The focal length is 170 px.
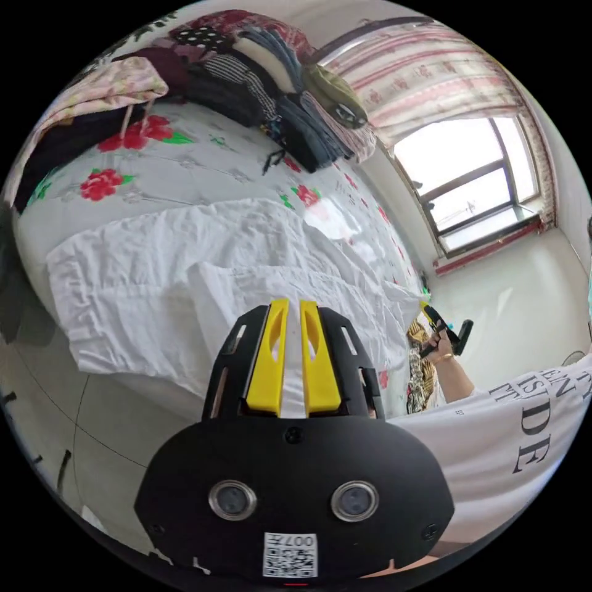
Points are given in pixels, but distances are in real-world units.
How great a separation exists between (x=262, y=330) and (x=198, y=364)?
0.152 metres

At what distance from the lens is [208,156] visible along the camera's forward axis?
287 millimetres

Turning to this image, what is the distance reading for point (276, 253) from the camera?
338mm

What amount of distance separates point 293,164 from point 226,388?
0.748 m

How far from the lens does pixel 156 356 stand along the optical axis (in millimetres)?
155

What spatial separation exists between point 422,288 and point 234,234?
245.8 cm

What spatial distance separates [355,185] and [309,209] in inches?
38.36

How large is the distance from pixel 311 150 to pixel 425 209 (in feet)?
6.952

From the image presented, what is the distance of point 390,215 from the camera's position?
5.693ft

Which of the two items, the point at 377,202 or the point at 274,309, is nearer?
the point at 274,309

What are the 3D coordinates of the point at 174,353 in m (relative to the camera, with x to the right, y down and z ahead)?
(-0.149, 0.062, 0.170)

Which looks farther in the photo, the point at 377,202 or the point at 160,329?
the point at 377,202

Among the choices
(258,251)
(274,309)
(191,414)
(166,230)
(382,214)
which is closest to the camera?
(274,309)

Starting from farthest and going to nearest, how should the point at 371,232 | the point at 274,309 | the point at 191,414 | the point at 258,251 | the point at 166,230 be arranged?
the point at 371,232
the point at 258,251
the point at 166,230
the point at 191,414
the point at 274,309

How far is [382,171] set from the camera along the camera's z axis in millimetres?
1427

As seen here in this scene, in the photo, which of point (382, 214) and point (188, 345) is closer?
point (188, 345)

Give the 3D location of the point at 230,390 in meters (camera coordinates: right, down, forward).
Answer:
(-0.028, 0.037, 0.063)

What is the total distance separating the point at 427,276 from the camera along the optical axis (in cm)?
227.1

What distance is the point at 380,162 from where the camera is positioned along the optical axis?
136.0 cm

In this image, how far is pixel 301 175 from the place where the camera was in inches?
21.93

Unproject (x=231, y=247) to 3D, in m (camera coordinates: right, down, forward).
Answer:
(-0.115, -0.092, 0.276)

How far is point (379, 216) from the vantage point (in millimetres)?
1301

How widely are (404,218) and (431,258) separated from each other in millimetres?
761
